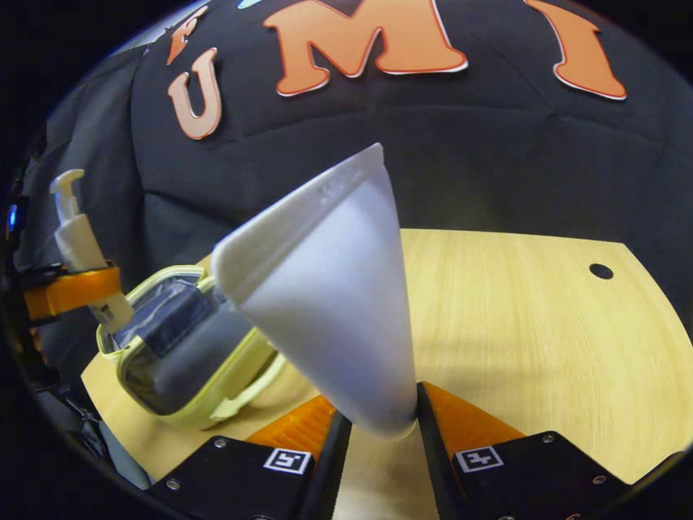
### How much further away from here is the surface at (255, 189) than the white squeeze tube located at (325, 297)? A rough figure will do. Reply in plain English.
The surface at (255, 189) is more remote from the camera than the white squeeze tube located at (325, 297) by 56 cm.

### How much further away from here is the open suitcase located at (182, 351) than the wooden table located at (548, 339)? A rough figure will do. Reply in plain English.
The open suitcase located at (182, 351) is more remote from the camera than the wooden table located at (548, 339) by 10 cm.

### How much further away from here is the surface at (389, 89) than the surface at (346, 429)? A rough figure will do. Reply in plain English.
The surface at (389, 89) is more remote from the camera than the surface at (346, 429) by 24 cm.

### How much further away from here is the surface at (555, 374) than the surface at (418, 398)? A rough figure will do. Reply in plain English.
The surface at (555, 374) is more remote from the camera than the surface at (418, 398) by 7 cm.

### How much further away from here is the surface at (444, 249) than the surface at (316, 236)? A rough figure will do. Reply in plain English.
The surface at (444, 249) is more remote from the camera than the surface at (316, 236) by 39 cm.

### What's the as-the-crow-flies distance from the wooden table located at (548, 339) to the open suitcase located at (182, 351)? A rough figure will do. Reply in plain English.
The open suitcase located at (182, 351) lies at a distance from the wooden table located at (548, 339) of about 53 cm.

